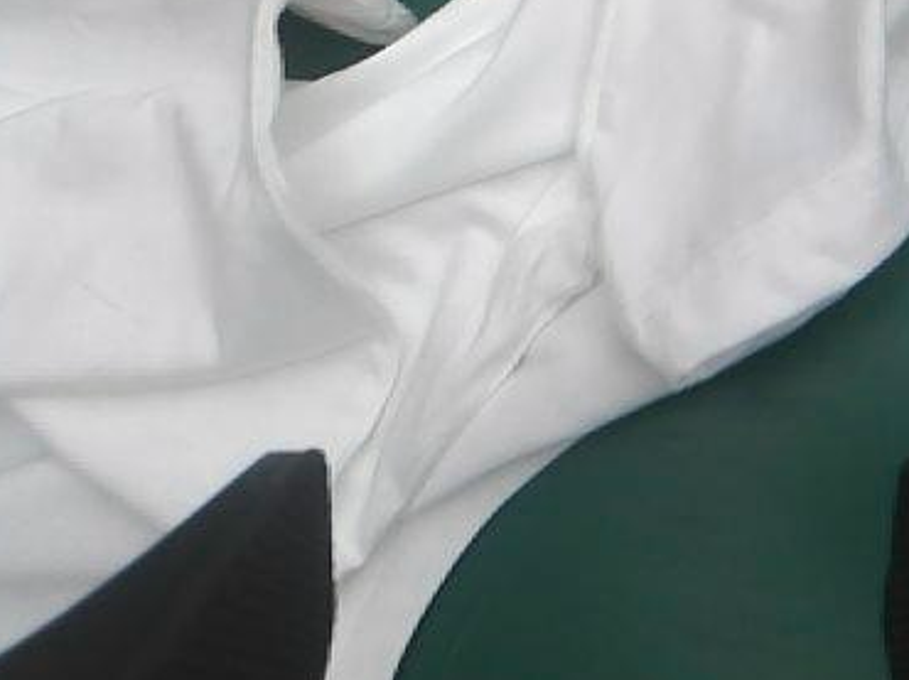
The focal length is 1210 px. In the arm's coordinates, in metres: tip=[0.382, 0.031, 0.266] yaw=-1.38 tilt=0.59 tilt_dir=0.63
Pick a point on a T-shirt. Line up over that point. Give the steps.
T-shirt: pixel (109, 229)
Going straight down, the gripper lands at: (801, 476)
Error right in the picture ≈ -0.189 m
Error up in the picture ≈ 0.062 m
Picture right, in the arm's axes = (cos(yaw), sin(yaw)) = (cos(-1.38), sin(-1.38)) = (0.190, -0.982)
Picture up, in the arm's axes = (-sin(yaw), cos(yaw)) = (0.982, 0.190)
Move = error right × picture right + error up × picture up = -0.189 × (0.190, -0.982) + 0.062 × (0.982, 0.190) = (0.025, 0.197) m
New position = tip + move = (0.382, 0.031) + (0.025, 0.197) = (0.407, 0.228) m
Length of the move = √(0.025² + 0.197²) = 0.199 m
Lined up already (within 0.02 m)? 0.199 ≥ 0.02, so no
